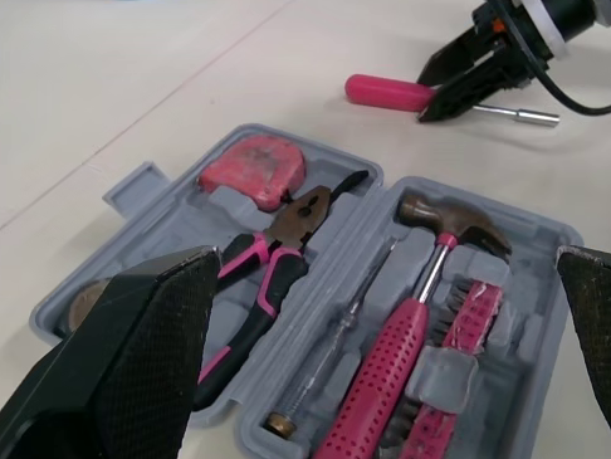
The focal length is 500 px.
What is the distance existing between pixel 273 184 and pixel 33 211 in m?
0.17

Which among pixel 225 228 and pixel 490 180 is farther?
pixel 490 180

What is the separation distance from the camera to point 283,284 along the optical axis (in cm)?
27.4

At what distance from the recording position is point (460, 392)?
8.85 inches

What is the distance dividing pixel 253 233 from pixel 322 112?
15.2 cm

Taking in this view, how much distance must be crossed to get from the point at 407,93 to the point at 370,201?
137 mm

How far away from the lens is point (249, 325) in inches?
10.15

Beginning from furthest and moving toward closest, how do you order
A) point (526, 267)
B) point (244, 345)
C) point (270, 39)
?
point (270, 39) > point (526, 267) > point (244, 345)

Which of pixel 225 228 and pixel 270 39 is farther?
pixel 270 39

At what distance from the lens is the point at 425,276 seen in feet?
0.90

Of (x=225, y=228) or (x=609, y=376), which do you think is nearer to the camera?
(x=609, y=376)

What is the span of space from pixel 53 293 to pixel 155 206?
0.251 ft

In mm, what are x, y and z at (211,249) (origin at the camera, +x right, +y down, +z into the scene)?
(-18, 4, 96)

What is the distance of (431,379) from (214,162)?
20.2 centimetres

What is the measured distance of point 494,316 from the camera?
25.4 cm

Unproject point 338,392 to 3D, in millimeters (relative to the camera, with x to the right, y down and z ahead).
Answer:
(16, 78, 237)

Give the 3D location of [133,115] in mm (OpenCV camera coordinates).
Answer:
(-142, -96, 423)

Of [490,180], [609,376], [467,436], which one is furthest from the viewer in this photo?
[490,180]

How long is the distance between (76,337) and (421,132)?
0.36 m

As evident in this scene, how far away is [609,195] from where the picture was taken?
33.3 centimetres

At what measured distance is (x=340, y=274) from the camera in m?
0.27

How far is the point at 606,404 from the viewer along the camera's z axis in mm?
81

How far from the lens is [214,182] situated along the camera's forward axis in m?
0.33
